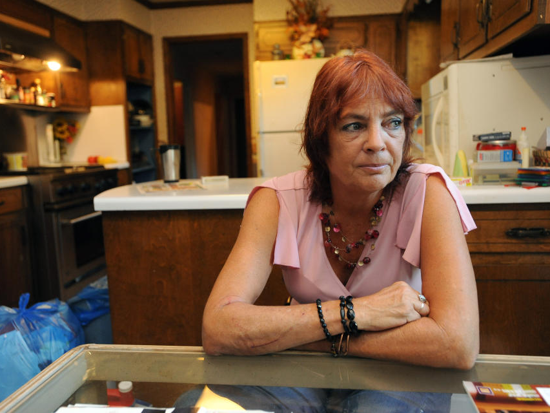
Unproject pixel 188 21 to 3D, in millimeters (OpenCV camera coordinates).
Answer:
(-1015, -2176, 5385)

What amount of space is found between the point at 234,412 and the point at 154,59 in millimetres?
5342

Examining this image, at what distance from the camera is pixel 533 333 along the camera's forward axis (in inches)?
64.0

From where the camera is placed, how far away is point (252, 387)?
768 millimetres

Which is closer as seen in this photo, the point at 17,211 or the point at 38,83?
the point at 17,211

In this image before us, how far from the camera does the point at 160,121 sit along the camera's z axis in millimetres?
5510

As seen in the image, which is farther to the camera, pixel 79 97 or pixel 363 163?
pixel 79 97

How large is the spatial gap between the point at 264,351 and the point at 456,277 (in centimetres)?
43

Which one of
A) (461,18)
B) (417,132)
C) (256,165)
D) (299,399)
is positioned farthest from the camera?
(256,165)

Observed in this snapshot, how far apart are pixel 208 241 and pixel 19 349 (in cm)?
75

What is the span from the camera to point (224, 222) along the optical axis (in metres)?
1.79

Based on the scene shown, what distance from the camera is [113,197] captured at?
1.80 metres

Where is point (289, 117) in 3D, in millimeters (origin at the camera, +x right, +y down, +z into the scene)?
(137, -829, 4272)

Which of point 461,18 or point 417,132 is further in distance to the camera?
point 417,132

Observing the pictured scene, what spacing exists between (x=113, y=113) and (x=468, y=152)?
145 inches

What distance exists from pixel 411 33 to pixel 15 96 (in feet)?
11.8

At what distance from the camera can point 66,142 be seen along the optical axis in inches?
190

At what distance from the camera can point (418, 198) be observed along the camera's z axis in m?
1.11

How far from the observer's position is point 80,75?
4494 mm

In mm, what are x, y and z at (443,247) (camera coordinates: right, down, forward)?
(377, 91, 1018)

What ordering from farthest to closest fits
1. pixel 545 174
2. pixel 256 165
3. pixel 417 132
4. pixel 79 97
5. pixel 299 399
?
pixel 256 165 → pixel 79 97 → pixel 417 132 → pixel 545 174 → pixel 299 399

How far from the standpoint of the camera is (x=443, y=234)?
1.04 m

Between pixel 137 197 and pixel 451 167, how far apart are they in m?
1.52
